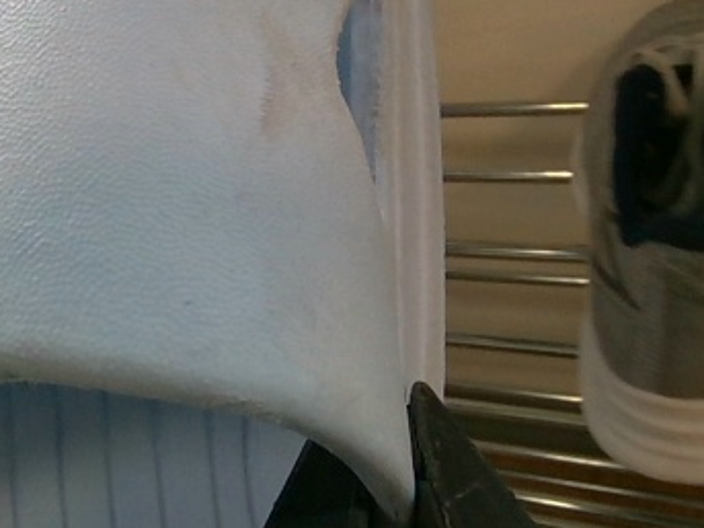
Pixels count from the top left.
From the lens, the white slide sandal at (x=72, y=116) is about 72 mm away.
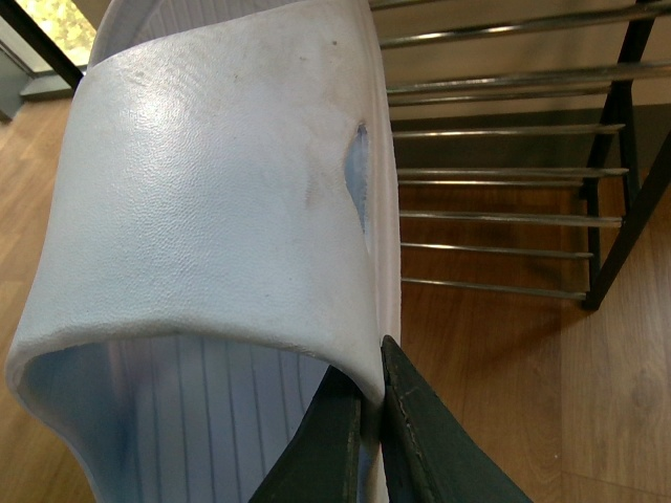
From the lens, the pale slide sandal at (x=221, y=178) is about 77 mm away.
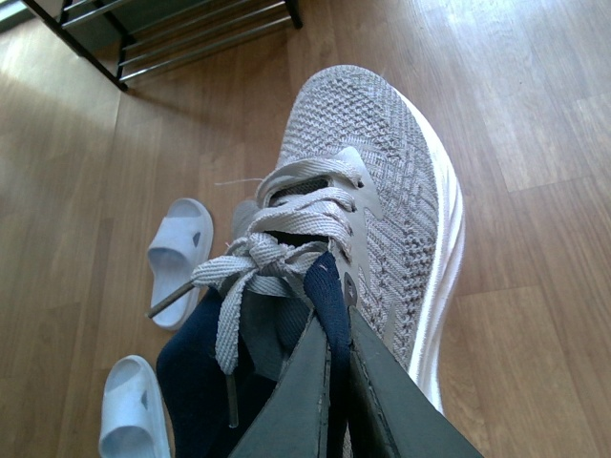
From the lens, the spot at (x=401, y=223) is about 148 mm away.
